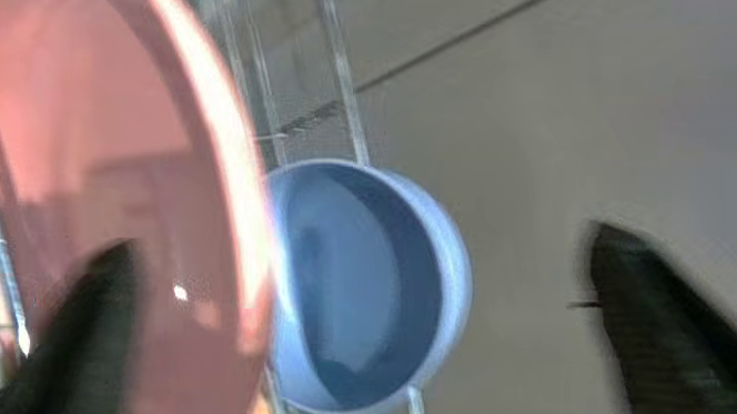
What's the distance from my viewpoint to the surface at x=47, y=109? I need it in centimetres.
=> 28.8 centimetres
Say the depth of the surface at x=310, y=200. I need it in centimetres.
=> 35.1 centimetres
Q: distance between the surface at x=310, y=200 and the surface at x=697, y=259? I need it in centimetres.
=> 17.7 centimetres
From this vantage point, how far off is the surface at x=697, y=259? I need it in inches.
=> 13.0 inches
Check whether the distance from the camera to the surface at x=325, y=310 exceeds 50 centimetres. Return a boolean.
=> False
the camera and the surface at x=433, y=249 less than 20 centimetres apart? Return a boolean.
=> False
